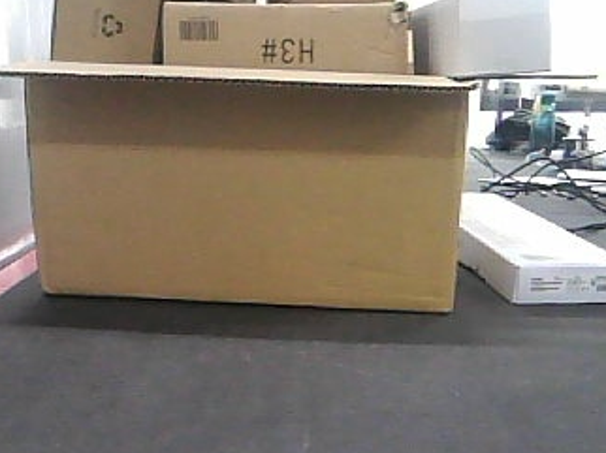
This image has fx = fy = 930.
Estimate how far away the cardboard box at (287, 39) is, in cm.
93.4
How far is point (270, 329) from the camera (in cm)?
91.5
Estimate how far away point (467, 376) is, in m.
0.797
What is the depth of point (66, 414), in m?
0.684
